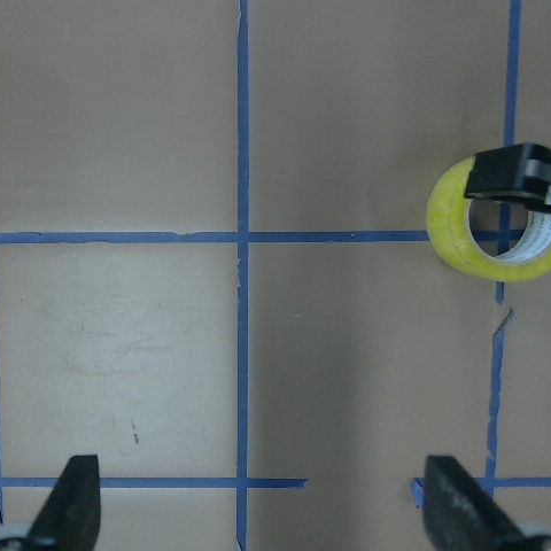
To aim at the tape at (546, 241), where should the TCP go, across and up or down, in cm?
Right by 26.3 cm, up by 5.5 cm.

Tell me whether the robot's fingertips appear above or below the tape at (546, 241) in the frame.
Below.

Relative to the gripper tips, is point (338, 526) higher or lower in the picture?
Lower.

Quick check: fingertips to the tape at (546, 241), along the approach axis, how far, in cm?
29.6 cm.

